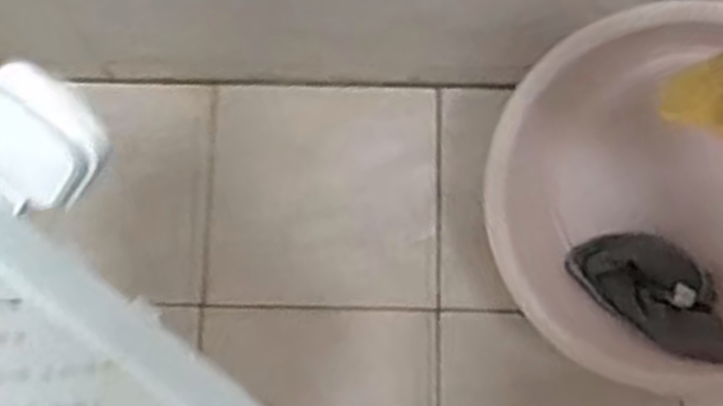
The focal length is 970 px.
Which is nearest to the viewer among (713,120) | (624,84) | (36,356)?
(36,356)

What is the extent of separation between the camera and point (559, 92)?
3.347 ft

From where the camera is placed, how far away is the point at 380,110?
4.290 ft

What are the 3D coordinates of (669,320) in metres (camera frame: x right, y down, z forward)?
(0.309, 0.118, 0.980)

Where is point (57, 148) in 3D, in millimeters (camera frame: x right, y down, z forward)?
(-134, -24, 429)

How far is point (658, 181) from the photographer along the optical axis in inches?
39.84

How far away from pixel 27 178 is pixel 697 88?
37.4cm

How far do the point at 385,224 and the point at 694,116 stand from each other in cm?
72.7

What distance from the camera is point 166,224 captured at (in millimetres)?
1269

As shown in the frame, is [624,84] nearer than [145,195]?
Yes

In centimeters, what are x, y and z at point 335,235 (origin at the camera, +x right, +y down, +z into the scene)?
(-3.4, 4.3, 128.6)

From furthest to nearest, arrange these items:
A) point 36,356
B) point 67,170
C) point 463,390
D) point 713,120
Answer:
point 463,390
point 713,120
point 36,356
point 67,170

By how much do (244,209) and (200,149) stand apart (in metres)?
0.099

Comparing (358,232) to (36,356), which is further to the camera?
(358,232)

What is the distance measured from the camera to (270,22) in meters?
1.140

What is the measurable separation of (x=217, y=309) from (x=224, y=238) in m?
0.096

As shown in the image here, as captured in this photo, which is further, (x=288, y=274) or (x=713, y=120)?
(x=288, y=274)

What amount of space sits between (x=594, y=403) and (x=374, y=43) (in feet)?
1.673

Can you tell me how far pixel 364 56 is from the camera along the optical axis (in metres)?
1.183

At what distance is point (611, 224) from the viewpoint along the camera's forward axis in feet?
3.433

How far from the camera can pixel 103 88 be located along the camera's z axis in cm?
129.8

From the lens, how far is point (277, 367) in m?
1.236

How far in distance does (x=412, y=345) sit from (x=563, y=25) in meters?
0.443
